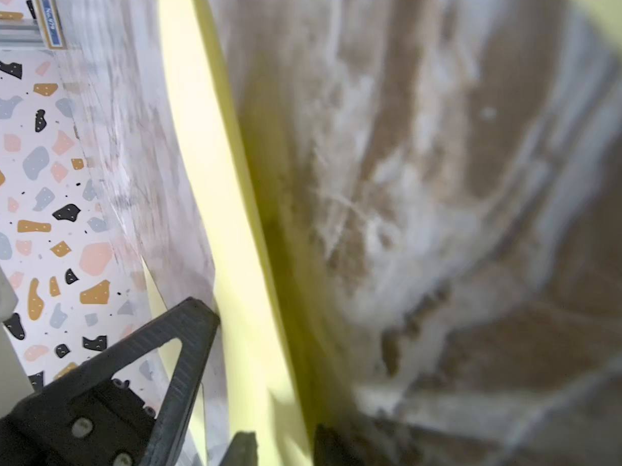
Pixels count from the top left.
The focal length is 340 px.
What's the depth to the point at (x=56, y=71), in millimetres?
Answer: About 646 millimetres.
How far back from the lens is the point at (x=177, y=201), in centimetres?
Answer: About 16.3 centimetres.
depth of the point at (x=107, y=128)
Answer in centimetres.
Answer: About 29.4 centimetres.
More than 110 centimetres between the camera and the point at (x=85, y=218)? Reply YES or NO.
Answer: NO.
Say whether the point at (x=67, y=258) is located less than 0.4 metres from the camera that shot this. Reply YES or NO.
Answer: NO.
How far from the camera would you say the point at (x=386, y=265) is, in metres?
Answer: About 0.062 metres.
